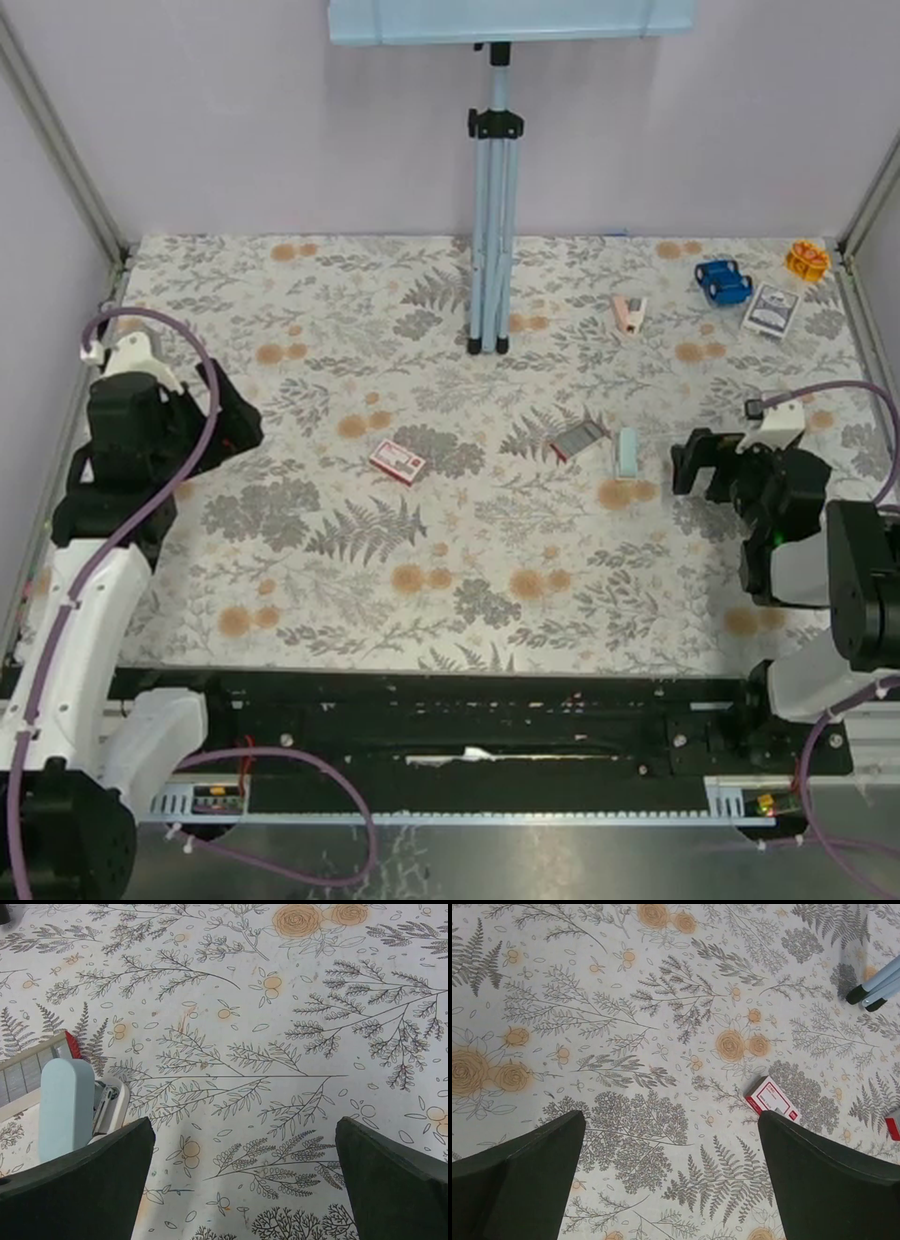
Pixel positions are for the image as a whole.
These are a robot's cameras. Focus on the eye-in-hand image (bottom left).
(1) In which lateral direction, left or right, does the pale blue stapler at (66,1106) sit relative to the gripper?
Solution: left
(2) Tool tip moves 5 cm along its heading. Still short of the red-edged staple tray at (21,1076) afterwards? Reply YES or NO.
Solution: YES
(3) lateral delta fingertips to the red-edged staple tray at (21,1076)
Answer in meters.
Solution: left: 0.155 m
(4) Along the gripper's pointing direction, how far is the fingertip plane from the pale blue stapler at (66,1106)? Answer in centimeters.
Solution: 1.5 cm
